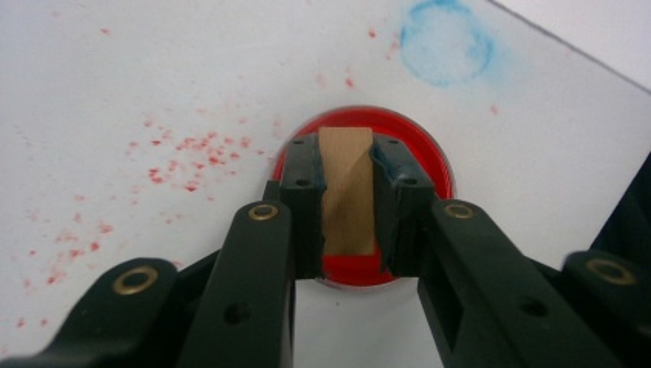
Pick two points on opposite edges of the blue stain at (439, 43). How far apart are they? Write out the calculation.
Actual span ≈ 4.5 cm
Endpoints: (401, 43), (492, 43)
Span in pixels = 492 - 401 = 91 px
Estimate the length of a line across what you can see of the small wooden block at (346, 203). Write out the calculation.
Actual span ≈ 3.8 cm
Endpoints: (345, 127), (348, 253)
Span in pixels = √((348 - 345)² + (253 - 127)²) = 126 px
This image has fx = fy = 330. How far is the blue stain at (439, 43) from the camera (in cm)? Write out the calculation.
Distance from the camera = focal length · actual span / span in pixels = 330 · 4.5 / 91 = 16.3 cm
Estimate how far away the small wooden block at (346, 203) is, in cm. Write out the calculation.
Distance from the camera = focal length · actual span / span in pixels = 330 · 3.8 / 126 = 10.0 cm
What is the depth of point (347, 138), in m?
0.10
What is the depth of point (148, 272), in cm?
6.3
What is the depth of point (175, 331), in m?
0.06
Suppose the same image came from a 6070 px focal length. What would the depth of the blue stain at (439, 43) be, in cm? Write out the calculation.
Distance from the camera = focal length · actual span / span in pixels = 6070 · 4.5 / 91 = 300.2 cm
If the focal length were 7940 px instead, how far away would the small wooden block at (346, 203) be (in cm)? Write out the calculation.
Distance from the camera = focal length · actual span / span in pixels = 7940 · 3.8 / 126 = 239.5 cm
